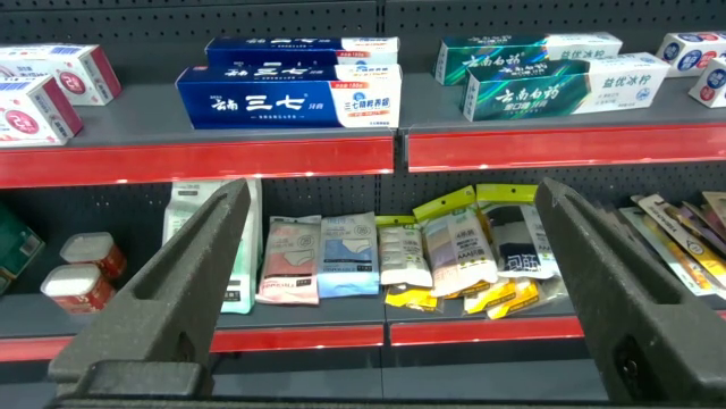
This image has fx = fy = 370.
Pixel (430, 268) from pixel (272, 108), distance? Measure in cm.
52.9 cm

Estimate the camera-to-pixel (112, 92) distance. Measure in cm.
46.6 cm

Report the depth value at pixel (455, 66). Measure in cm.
47.3 cm

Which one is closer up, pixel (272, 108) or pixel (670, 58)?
pixel (272, 108)

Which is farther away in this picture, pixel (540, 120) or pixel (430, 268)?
pixel (430, 268)

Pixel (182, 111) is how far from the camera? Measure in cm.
44.2 cm

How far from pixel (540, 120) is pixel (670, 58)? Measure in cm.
22.0 cm

